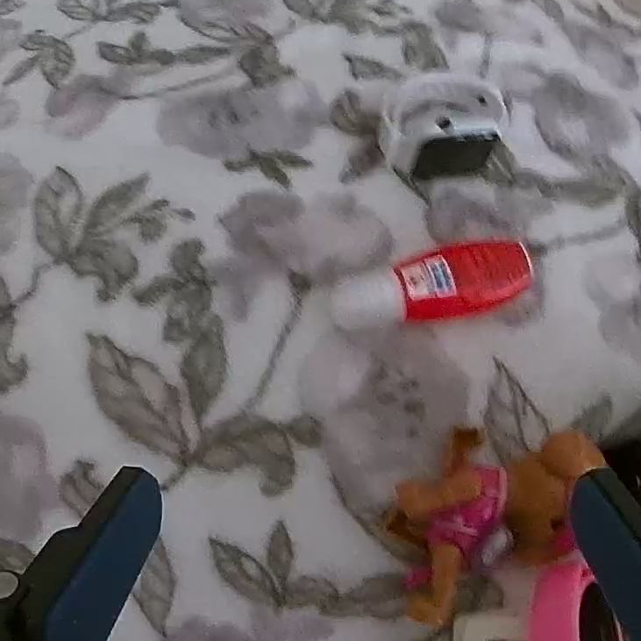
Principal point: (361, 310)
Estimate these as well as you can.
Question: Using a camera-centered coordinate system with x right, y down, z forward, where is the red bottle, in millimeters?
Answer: 35, -17, 193

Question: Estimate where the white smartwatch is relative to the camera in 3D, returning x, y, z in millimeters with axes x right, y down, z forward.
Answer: 34, -81, 206

